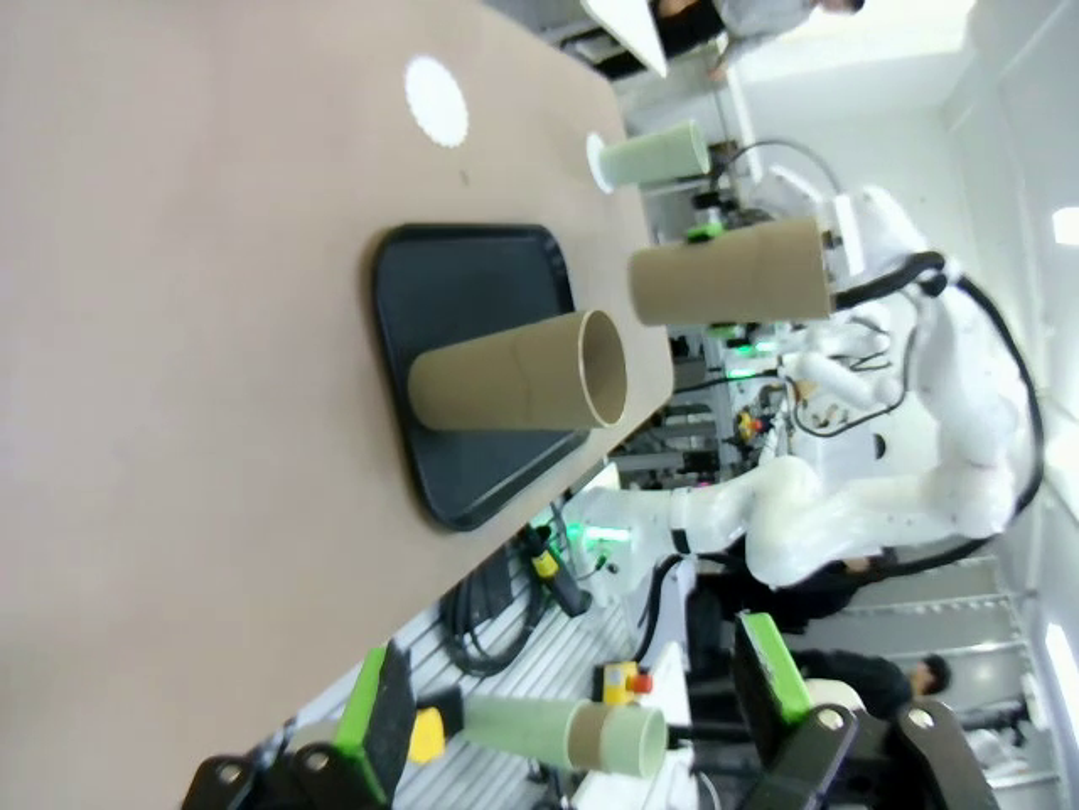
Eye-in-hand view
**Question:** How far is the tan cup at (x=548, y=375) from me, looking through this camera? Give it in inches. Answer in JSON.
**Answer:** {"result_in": 16.0}

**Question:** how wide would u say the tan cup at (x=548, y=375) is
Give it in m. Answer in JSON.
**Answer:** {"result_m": 0.071}

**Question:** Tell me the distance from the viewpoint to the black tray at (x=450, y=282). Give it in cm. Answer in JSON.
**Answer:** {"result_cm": 54.4}

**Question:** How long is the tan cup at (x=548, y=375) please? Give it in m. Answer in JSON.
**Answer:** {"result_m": 0.170}

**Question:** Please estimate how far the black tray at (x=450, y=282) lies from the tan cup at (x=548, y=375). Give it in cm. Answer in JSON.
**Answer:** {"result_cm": 18.8}

